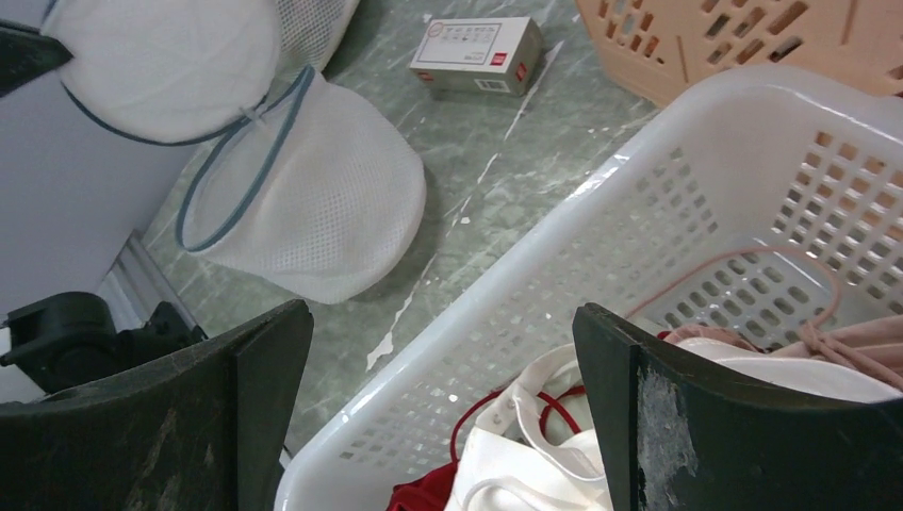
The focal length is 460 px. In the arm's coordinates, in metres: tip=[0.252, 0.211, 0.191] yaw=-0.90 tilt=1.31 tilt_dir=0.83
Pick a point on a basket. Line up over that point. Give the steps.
Basket: pixel (762, 164)
Where the gripper would land: (595, 378)
Error right in the picture ≈ 0.110 m
Error up in the picture ≈ 0.086 m
Picture right, in the arm's axes = (cos(yaw), sin(yaw)) = (cos(-0.90), sin(-0.90)) = (0.622, -0.783)
Picture up, in the arm's axes = (-sin(yaw), cos(yaw)) = (0.783, 0.622)
Move = error right × picture right + error up × picture up = 0.110 × (0.622, -0.783) + 0.086 × (0.783, 0.622) = (0.136, -0.033) m
New position = tip + move = (0.252, 0.211) + (0.136, -0.033) = (0.388, 0.178) m
Distance to move = √(0.136² + (-0.033)²) = 0.140 m
Already lined up (within 0.02 m)? 0.140 ≥ 0.02, so no
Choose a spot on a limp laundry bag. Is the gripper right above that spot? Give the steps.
Limp laundry bag: pixel (302, 210)
Where the gripper would land: (595, 378)
Error right in the picture ≈ -0.177 m
Error up in the picture ≈ 0.121 m
Picture right, in the arm's axes = (cos(yaw), sin(yaw)) = (cos(-0.90), sin(-0.90)) = (0.622, -0.783)
Picture up, in the arm's axes = (-sin(yaw), cos(yaw)) = (0.783, 0.622)
Move = error right × picture right + error up × picture up = -0.177 × (0.622, -0.783) + 0.121 × (0.783, 0.622) = (-0.015, 0.214) m
New position = tip + move = (0.252, 0.211) + (-0.015, 0.214) = (0.237, 0.425) m
Distance to move = √((-0.015)² + 0.214²) = 0.215 m
Lined up (within 0.02 m)? 0.215 ≥ 0.02, so no
